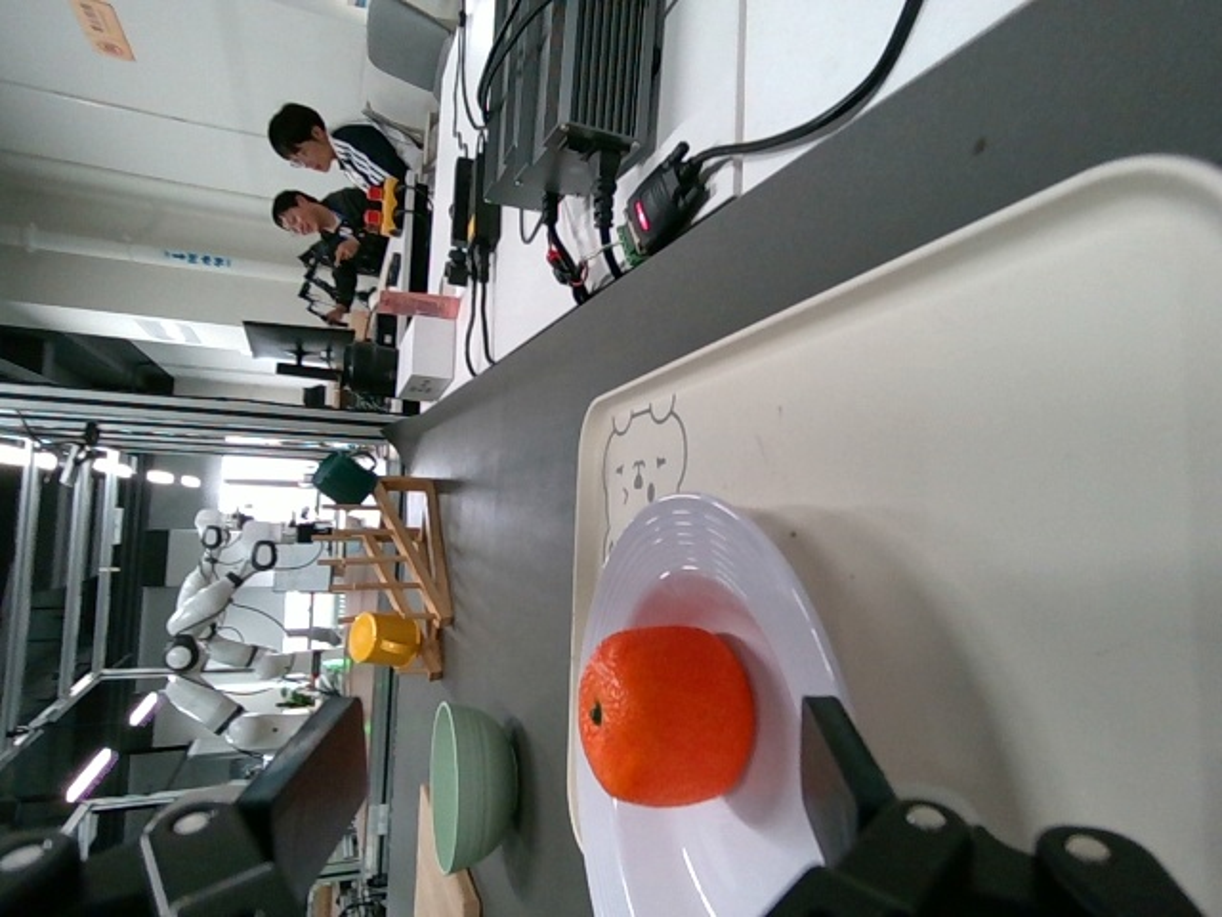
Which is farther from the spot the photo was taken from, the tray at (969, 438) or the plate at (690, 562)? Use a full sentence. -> Of the tray at (969, 438) and the plate at (690, 562), the one sitting further away is the plate.
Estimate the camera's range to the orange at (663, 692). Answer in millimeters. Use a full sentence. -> The orange at (663, 692) sits 268mm from the camera.
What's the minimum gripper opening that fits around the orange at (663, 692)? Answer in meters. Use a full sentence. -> The real width of the orange at (663, 692) is roughly 0.067m.
